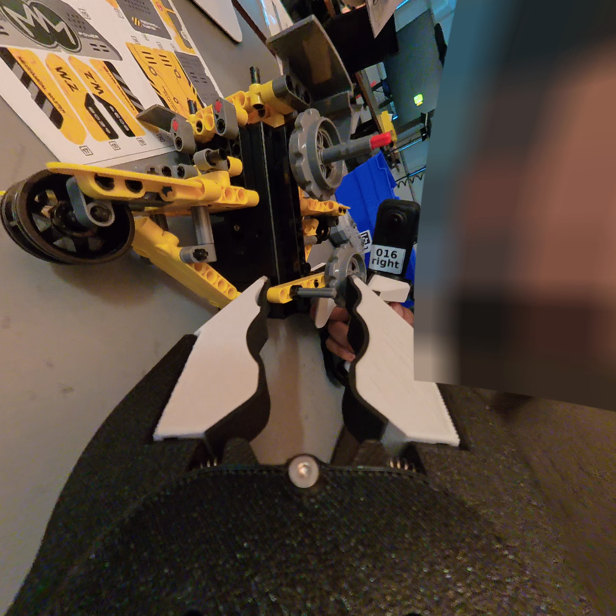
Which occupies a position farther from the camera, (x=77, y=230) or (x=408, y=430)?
(x=77, y=230)

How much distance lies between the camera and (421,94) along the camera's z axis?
4881 millimetres

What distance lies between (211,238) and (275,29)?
539 mm

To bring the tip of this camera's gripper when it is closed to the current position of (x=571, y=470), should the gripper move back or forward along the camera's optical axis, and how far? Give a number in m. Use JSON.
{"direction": "forward", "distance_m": 0.056}

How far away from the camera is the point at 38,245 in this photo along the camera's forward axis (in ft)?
0.279

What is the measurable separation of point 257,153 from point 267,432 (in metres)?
0.186

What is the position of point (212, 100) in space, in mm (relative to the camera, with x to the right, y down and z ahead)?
(-87, -190, 236)

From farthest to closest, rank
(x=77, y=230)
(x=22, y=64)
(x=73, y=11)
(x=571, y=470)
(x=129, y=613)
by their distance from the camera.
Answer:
1. (x=571, y=470)
2. (x=73, y=11)
3. (x=22, y=64)
4. (x=77, y=230)
5. (x=129, y=613)

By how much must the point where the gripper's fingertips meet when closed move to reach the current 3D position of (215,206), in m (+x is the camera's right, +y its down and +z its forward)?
(-0.043, -0.033, -0.032)

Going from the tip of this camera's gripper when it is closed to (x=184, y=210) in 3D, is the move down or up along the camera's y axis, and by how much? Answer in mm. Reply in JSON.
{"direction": "up", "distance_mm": 33}

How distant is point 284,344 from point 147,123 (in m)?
0.191

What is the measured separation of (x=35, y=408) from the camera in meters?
0.096

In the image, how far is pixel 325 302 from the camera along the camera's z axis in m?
0.225

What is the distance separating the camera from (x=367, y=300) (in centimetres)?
11.3

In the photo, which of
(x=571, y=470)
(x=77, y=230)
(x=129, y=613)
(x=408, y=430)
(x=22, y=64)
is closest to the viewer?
(x=129, y=613)

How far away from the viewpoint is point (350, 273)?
5.94 inches

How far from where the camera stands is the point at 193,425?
0.210 ft

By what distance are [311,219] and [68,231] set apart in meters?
0.143

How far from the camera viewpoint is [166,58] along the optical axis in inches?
7.81

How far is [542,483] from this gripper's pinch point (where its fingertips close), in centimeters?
25.5

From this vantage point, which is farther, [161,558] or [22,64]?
[22,64]

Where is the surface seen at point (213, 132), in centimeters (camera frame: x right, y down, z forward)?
(-5.0, -9.2, 13.6)

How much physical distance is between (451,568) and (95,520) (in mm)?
63

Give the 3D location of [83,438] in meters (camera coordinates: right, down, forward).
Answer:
(-0.092, 0.053, 0.105)

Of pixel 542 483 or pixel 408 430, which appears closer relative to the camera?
pixel 408 430

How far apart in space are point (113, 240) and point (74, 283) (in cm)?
3.4

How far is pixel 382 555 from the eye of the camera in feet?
0.136
